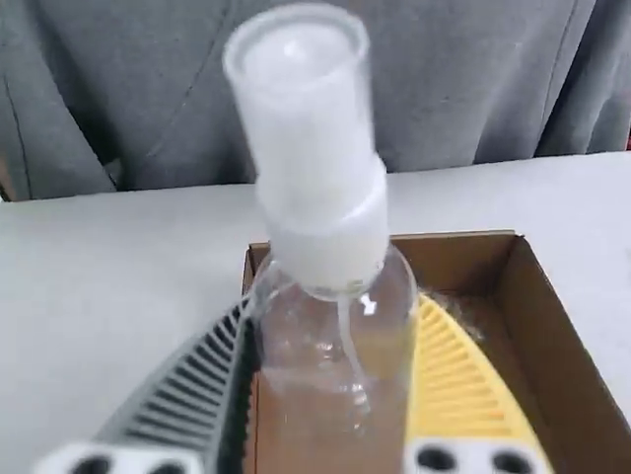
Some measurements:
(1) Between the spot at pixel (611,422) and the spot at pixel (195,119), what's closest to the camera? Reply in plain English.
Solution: The spot at pixel (611,422) sits closer.
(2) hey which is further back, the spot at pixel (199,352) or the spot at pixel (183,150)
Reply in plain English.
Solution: Farther: the spot at pixel (183,150)
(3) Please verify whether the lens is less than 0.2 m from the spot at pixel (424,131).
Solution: No
